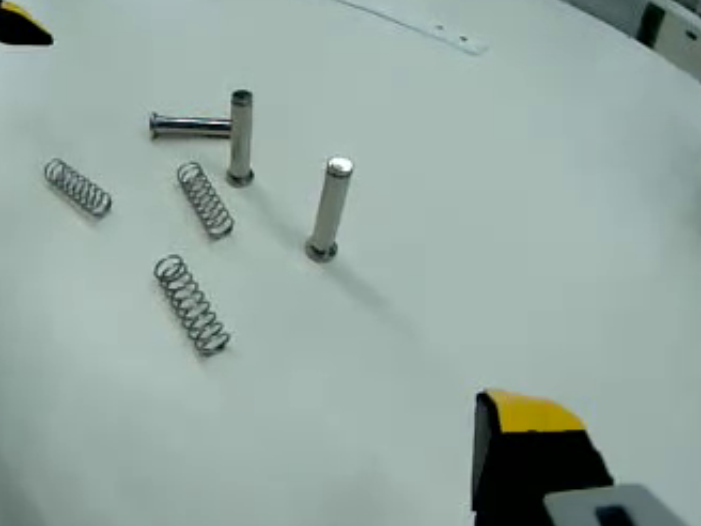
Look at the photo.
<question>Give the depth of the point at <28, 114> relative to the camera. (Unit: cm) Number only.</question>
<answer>27.2</answer>
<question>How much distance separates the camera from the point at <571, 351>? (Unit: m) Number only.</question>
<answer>0.235</answer>
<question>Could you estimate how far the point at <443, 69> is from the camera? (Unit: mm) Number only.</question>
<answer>431</answer>
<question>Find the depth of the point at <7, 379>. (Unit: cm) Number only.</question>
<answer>15.6</answer>
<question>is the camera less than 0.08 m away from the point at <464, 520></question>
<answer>No</answer>
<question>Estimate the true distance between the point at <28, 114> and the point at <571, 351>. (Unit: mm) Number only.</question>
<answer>411</answer>
